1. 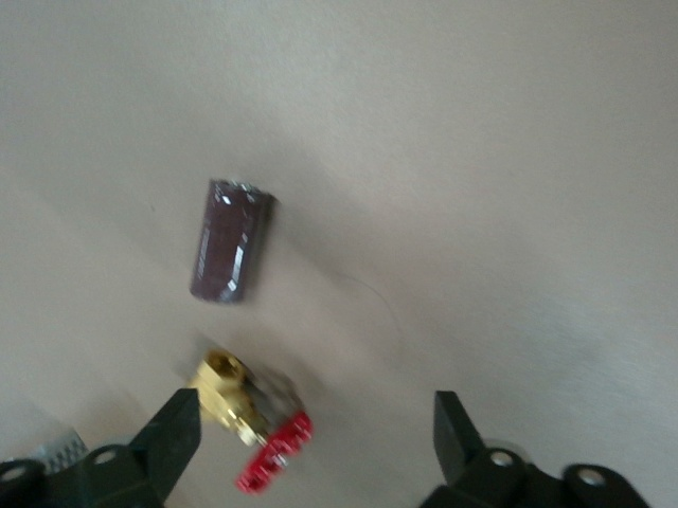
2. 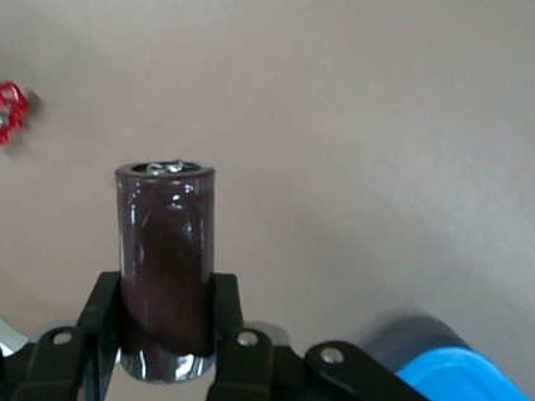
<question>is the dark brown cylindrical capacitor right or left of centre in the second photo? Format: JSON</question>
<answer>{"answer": "left"}</answer>
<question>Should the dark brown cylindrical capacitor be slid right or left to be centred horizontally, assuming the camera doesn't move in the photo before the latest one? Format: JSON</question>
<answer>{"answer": "right"}</answer>
